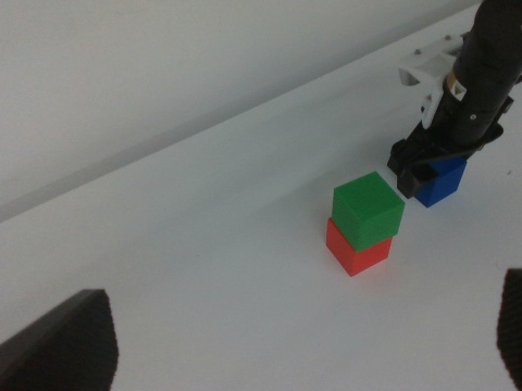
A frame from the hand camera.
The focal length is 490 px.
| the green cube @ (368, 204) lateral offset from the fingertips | Right: 0.074 metres. |
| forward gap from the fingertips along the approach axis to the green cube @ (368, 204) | 0.322 metres. |
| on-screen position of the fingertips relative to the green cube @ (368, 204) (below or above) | Below. |
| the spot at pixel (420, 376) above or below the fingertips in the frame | Below. |
